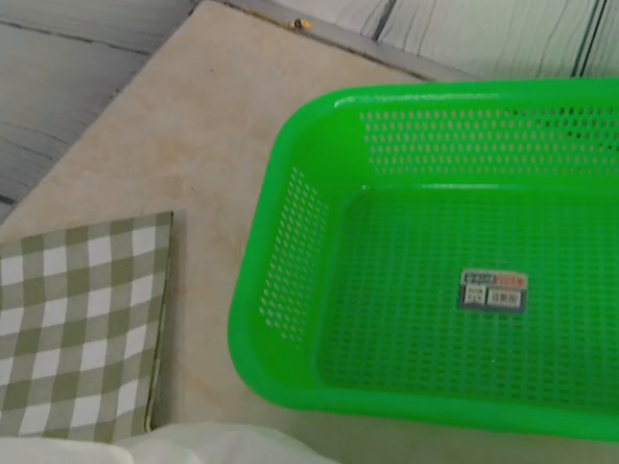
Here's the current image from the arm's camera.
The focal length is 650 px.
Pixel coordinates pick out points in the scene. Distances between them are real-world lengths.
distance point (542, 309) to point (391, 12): 34 cm
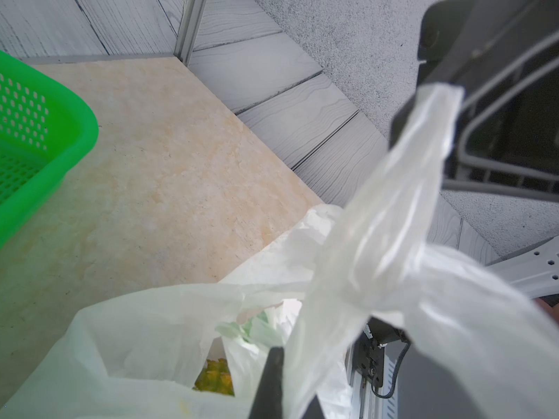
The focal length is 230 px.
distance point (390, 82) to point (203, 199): 51 cm
